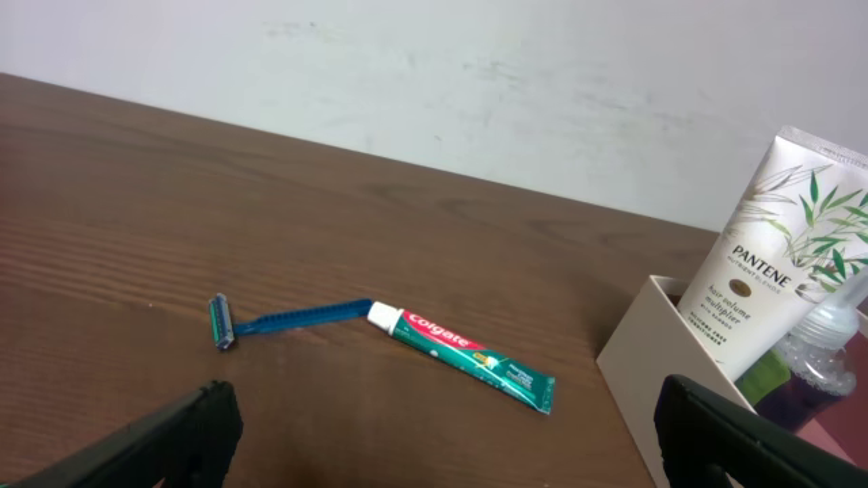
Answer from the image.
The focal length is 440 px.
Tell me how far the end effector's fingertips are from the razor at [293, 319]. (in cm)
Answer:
~25.2 cm.
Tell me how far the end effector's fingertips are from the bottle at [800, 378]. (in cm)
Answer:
~27.0 cm.
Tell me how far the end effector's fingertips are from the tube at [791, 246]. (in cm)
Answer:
~23.7 cm.
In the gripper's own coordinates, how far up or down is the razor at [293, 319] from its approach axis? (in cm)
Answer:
Down: 11.9 cm.
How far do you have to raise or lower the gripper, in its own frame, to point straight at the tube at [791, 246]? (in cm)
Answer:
Down: 3.1 cm.
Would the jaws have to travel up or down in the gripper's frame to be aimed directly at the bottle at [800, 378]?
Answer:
Down.
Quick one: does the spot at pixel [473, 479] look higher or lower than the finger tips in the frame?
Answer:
Lower.
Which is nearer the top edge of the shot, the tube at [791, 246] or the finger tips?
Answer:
The tube at [791, 246].
